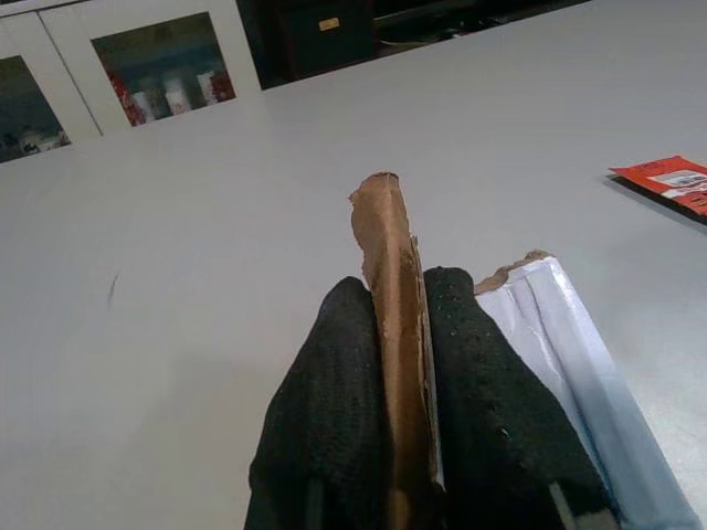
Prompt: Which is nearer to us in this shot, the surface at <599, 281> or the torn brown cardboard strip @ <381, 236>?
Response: The torn brown cardboard strip @ <381, 236>.

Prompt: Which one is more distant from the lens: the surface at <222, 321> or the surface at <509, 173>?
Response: The surface at <509, 173>.

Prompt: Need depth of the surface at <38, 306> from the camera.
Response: Around 0.270 meters.

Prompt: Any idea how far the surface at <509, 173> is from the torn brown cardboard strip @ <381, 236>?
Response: Around 0.238 meters.

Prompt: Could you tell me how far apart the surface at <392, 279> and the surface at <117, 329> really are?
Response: Around 0.207 meters.

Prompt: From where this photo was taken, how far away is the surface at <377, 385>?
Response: Around 0.066 meters.

